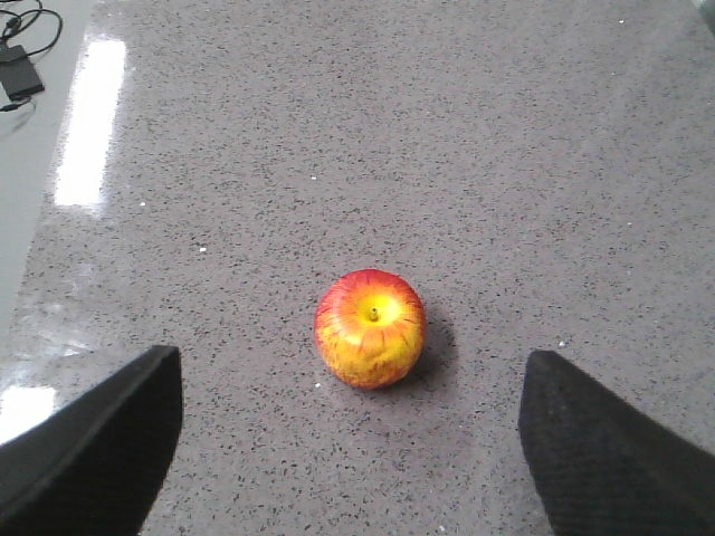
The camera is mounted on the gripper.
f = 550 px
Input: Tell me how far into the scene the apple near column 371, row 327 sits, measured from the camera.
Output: About 33.6cm.
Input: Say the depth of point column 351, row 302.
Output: About 34.5cm.
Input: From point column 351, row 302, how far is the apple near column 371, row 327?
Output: About 2.1cm.
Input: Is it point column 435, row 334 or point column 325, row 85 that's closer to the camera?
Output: Point column 435, row 334.
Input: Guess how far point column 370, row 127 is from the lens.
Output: About 50.9cm.
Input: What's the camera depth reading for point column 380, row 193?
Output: About 47.1cm.
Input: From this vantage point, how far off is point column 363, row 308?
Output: About 34.6cm.
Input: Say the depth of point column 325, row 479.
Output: About 35.0cm.
